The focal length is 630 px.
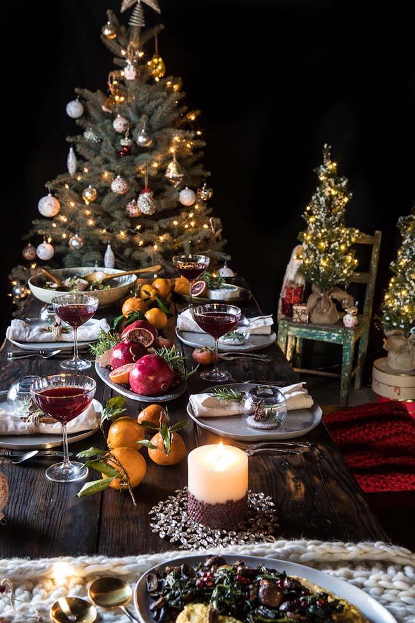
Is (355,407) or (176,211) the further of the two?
(176,211)

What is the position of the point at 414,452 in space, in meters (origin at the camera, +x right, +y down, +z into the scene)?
(0.63, 0.43, 1.90)

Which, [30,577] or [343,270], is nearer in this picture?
[30,577]

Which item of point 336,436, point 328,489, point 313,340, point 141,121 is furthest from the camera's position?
point 313,340

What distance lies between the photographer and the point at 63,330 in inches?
78.0

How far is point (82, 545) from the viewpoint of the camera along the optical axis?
0.96m

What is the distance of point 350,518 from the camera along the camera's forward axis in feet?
3.43

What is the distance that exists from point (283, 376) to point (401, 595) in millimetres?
935

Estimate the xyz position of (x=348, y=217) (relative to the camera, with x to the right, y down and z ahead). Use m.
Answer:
(0.94, -0.62, 4.16)

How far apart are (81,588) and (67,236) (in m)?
3.22

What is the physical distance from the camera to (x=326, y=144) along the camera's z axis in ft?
12.7

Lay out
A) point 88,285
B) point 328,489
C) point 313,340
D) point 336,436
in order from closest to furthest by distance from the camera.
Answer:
point 328,489
point 336,436
point 88,285
point 313,340

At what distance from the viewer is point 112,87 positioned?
12.5 ft

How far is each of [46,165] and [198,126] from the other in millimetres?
1045

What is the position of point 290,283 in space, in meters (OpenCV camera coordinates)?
(0.51, -0.17, 3.85)

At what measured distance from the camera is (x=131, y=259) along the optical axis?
12.9 feet

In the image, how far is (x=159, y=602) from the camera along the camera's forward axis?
0.76m

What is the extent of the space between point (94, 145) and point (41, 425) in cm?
290

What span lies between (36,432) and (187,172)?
2.87 m

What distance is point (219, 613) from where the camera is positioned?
0.73 meters

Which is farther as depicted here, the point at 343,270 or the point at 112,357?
the point at 343,270

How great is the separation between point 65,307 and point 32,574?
96 centimetres

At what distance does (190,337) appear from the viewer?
203 centimetres
